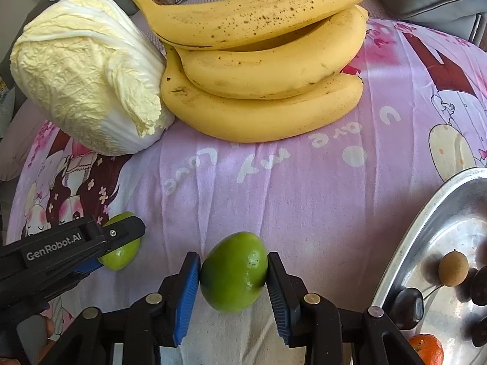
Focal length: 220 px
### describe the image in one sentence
A black gripper has its two fingers on either side of a round green fruit on a pink-purple printed cloth, with bananas, a cabbage and a metal dish around it.

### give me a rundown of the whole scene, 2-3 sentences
A pink-purple cloth with cartoon prints covers the surface, with a bunch of yellow bananas and a pale cabbage at the top. A black gripper marked GenRobot.AI reaches in from the bottom left with its fingers around a green fruit, and a second green item is partly hidden behind the gripper's arm. At the right is a shiny metal dish holding a few small round items, including dark, brown and orange-red ones.

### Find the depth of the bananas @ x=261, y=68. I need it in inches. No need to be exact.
5

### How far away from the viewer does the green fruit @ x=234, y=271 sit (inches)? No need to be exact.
4

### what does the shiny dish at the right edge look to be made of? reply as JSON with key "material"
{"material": "metal"}

